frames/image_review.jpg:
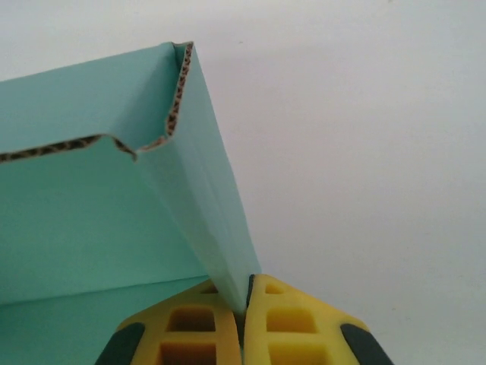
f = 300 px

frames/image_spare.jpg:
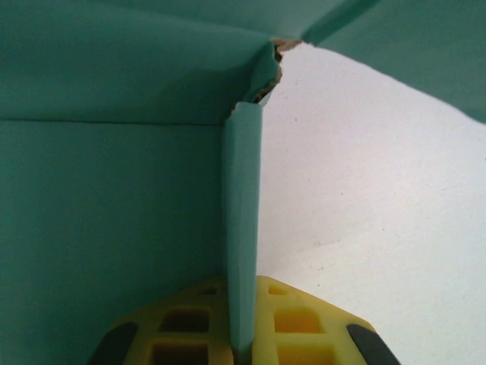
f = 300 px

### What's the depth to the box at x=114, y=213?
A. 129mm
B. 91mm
B

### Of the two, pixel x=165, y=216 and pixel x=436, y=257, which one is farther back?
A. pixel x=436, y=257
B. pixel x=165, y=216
A

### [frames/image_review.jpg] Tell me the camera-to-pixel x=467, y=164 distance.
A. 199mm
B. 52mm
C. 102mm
A

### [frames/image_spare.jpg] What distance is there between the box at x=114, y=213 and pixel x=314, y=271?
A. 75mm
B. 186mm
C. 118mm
A

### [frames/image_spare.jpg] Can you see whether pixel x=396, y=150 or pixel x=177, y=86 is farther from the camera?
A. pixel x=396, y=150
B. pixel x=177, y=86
A

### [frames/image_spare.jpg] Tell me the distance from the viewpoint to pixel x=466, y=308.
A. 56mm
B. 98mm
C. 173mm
C

